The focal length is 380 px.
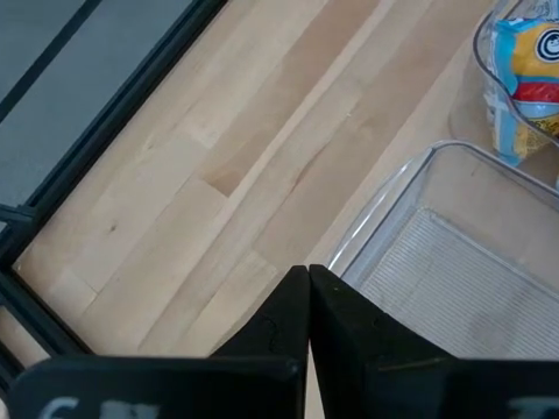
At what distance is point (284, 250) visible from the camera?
0.338 m

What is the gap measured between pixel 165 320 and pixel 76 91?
4.491 feet

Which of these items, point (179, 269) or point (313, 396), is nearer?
point (313, 396)

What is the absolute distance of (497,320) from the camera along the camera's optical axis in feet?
0.977

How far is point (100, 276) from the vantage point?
357 millimetres

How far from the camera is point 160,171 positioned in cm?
37.5

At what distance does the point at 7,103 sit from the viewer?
4.720 feet

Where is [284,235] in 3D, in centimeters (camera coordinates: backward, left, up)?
(-34.1, -0.4, -2.4)

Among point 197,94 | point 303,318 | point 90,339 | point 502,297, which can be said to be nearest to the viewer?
point 303,318

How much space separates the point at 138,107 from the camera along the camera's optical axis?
0.394 metres

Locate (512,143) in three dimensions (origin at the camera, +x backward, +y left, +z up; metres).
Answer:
(-0.309, -0.189, 0.053)

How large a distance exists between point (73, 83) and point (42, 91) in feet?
0.446

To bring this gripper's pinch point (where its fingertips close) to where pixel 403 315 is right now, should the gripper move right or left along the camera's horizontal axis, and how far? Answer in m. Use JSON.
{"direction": "right", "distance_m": 0.094}

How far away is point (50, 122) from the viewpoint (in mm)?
1381

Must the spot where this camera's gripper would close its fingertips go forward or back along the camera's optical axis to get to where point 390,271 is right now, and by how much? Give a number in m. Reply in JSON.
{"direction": "forward", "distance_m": 0.209}

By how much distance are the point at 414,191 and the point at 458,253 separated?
0.207 ft

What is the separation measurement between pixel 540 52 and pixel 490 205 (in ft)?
0.394

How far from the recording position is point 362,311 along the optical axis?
0.075 metres

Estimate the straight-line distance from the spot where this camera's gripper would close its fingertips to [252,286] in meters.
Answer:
0.231

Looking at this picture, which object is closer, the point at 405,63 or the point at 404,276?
the point at 404,276

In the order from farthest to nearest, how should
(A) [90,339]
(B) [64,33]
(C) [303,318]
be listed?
1. (B) [64,33]
2. (A) [90,339]
3. (C) [303,318]

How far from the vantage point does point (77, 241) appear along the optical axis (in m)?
0.369

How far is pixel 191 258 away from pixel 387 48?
0.279m

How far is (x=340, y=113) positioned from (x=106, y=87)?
1287 millimetres

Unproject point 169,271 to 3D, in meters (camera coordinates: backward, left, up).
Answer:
(-0.348, 0.103, -0.058)

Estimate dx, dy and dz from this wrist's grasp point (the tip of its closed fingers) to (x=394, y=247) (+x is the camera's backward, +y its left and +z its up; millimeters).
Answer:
(-214, -90, -12)
